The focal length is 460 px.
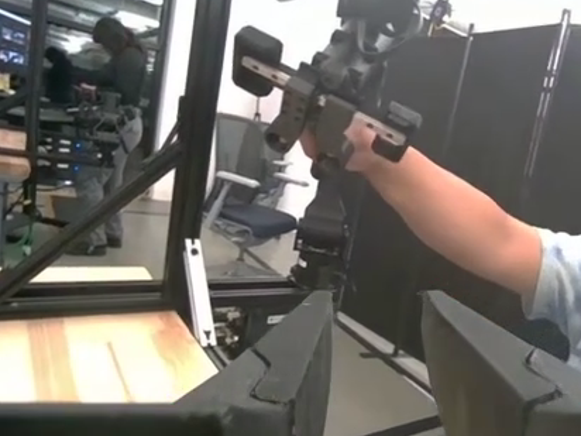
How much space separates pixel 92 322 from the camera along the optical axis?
0.592 metres

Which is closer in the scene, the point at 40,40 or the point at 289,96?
the point at 289,96

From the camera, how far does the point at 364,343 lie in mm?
2538

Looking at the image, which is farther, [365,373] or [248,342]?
[365,373]

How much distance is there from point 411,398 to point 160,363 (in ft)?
5.881

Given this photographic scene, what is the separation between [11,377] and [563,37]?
1.996 metres

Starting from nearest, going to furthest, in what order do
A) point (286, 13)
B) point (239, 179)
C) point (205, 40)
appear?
1. point (205, 40)
2. point (239, 179)
3. point (286, 13)

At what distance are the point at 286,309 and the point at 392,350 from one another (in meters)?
1.860

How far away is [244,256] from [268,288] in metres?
2.432

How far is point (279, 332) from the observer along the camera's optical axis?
8.1cm

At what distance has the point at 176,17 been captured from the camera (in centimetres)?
373.6

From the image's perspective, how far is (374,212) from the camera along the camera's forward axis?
2.628 metres

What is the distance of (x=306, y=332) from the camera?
0.081 m

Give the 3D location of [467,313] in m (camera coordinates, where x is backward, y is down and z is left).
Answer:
(-0.087, 0.019, -0.035)

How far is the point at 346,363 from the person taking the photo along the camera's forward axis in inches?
90.01

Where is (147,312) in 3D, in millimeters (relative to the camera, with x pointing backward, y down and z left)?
(-647, 131, 195)

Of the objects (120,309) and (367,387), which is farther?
(367,387)

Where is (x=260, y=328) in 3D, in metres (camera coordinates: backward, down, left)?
(-0.732, 0.176, 0.047)

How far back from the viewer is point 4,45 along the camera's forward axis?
3.083 m

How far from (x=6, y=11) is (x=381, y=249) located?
9.028 ft

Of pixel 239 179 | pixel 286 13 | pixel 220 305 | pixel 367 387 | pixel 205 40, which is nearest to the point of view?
pixel 205 40

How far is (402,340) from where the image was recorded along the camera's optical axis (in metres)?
2.399

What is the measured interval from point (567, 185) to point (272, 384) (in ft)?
6.217
